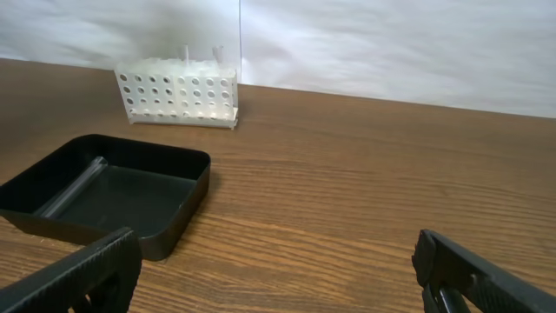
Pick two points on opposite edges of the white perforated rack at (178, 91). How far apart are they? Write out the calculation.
Actual size ~ 18.3 cm
Opposite edges: (119, 85), (236, 88)
Size in pixels = sqrt((236 - 119)**2 + (88 - 85)**2) = 117 px
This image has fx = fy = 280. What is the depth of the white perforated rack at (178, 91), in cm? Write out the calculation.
Distance = focal length * actual size / size in pixels = 280 * 18.3 / 117 = 43.8 cm
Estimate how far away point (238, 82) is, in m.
0.627
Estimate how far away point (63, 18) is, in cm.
61.8
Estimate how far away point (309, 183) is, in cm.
36.5
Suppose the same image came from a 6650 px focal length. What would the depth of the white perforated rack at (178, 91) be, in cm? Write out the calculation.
Distance = focal length * actual size / size in pixels = 6650 * 18.3 / 117 = 1040.1 cm
